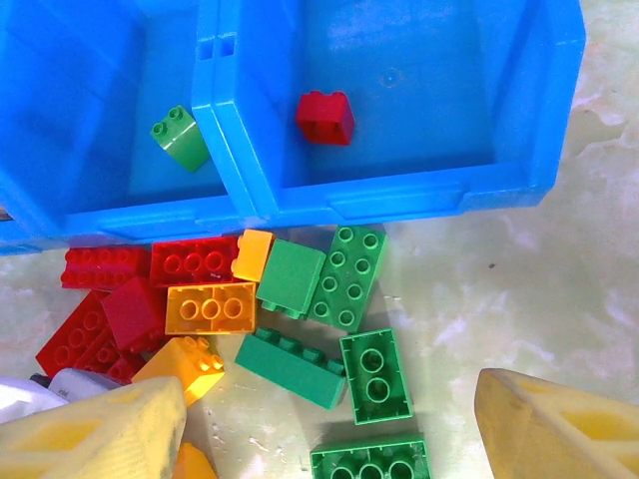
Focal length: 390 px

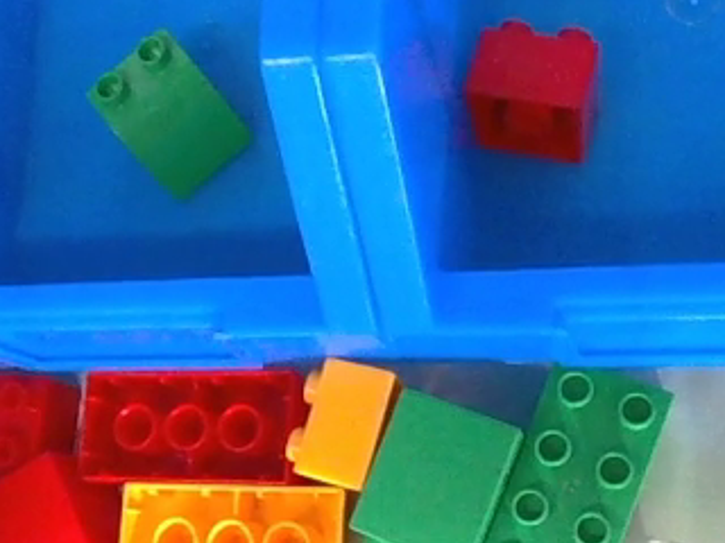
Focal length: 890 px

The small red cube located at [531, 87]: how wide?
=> Looks like 0.033 metres.
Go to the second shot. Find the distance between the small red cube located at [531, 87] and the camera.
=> The camera is 0.229 metres from the small red cube located at [531, 87].
